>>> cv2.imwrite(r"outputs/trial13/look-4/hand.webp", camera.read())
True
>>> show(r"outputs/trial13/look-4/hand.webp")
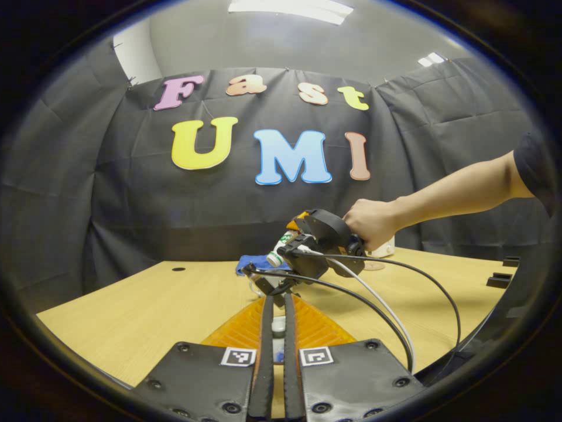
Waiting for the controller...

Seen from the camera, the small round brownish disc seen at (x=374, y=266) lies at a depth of 23.1 in.
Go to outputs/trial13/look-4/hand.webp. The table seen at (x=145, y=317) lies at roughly 10.2 in from the camera.
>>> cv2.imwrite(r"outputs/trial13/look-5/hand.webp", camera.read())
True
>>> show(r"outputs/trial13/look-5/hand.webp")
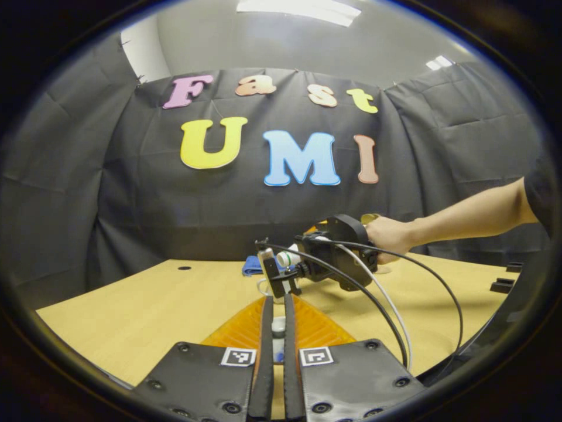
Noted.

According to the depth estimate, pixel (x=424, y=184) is 34.3 in from the camera.
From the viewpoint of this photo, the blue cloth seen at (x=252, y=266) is 25.6 in away.
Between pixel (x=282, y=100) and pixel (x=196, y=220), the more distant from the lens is pixel (x=282, y=100).
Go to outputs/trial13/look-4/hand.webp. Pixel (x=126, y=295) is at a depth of 13.5 in.
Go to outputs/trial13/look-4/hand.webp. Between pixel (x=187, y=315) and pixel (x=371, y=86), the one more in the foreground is pixel (x=187, y=315).
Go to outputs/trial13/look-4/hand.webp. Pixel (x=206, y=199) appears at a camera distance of 32.1 in.
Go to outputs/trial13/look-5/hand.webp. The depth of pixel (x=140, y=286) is 16.3 in.
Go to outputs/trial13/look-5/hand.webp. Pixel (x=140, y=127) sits 31.1 in from the camera.
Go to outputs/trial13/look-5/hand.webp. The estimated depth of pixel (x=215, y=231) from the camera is 32.2 in.
